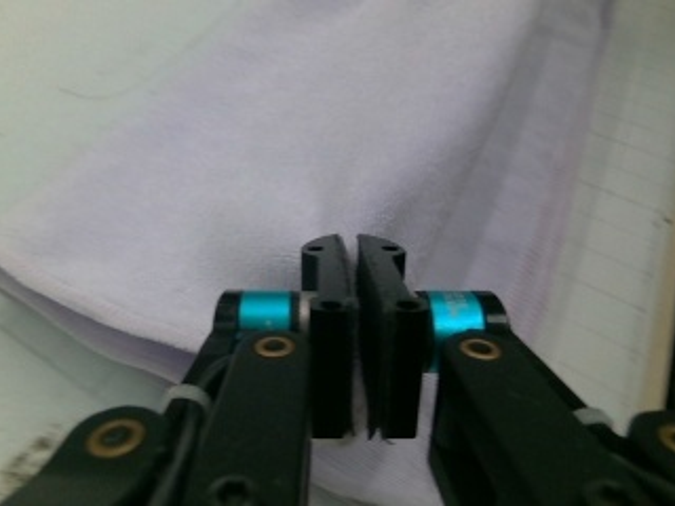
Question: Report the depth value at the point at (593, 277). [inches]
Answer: 8.0 inches from the camera.

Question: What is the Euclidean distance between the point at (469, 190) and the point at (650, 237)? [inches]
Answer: Straight line: 3.3 inches.

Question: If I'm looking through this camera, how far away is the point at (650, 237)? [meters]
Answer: Roughly 0.218 meters.

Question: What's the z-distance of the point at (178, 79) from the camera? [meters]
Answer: Estimated at 0.247 meters.

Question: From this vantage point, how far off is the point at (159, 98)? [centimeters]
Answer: I'd estimate 23.9 centimeters.

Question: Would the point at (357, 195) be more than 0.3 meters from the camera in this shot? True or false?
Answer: false

